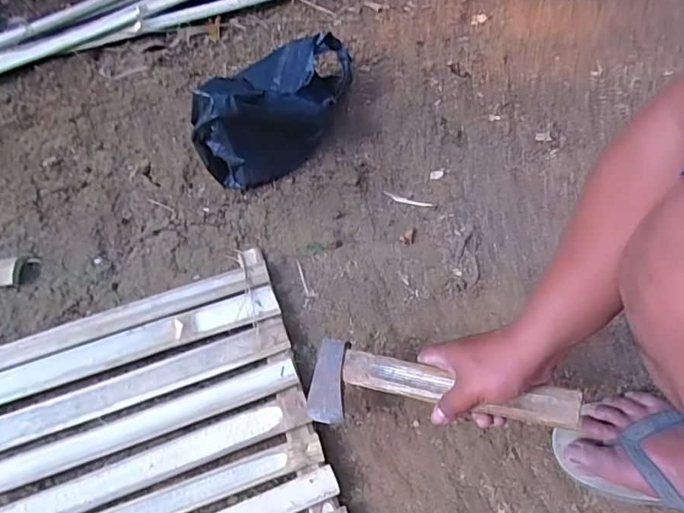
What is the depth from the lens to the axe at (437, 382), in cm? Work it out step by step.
Edge pixels: (312, 373), (575, 428)
Real span parallel to the image plane ~ 26.9 cm
Span in pixels = sqrt((575 - 312)**2 + (428 - 373)**2) = 269 px
Focal length ~ 500 px
Depth = focal length * real span / span in pixels = 500 * 26.9 / 269 = 50.0 cm
